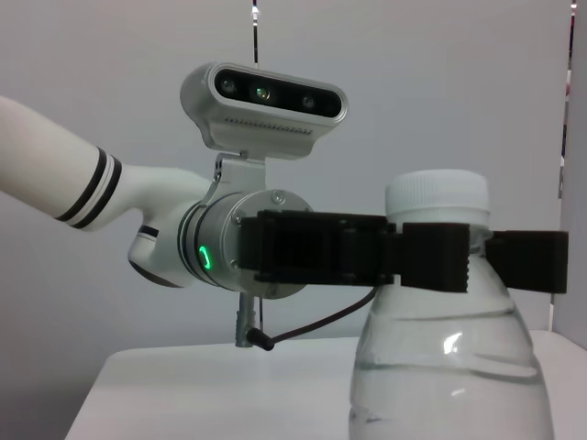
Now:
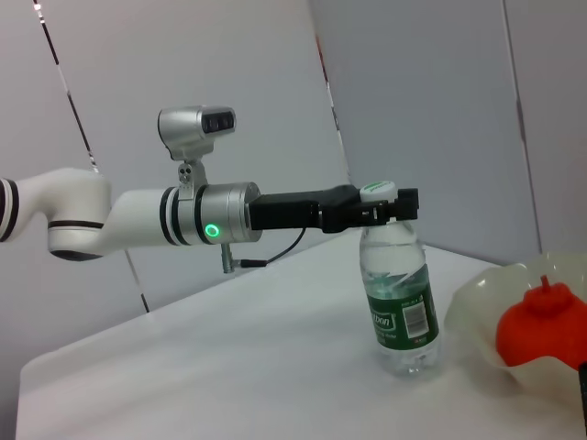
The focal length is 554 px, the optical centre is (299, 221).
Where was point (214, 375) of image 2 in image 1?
out of view
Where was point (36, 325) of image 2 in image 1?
[141, 313]
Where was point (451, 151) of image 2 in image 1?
out of view
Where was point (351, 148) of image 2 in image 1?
[572, 226]
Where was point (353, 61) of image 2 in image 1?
out of view
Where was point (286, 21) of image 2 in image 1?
[536, 47]
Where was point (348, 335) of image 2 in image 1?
out of view
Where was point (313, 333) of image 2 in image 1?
out of view
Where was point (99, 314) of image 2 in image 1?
[209, 324]
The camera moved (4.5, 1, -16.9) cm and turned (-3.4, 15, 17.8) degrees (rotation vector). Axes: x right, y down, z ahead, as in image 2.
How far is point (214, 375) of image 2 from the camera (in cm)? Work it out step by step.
Match in image 1: out of view, so can't triangulate
Depth by eye ≈ 63.3 cm
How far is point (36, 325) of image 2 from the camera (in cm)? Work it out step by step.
Match in image 1: (141, 313)
Lens distortion: small
With the camera's turn undone = (141, 313) rotated by (3.4, -15, -17.8) degrees = (9, 360)
Shift in y = 360 − 325 = 35 px
Pixels from centre = 360 − 221 = 139 px
Depth = (focal length × move down − pixels from centre × move ahead) ÷ shift = (554 × 1 − 139 × (-16.9)) ÷ 35 = (554 − (-2349.1)) ÷ 35 = 2903.1 ÷ 35 = 82.9 cm
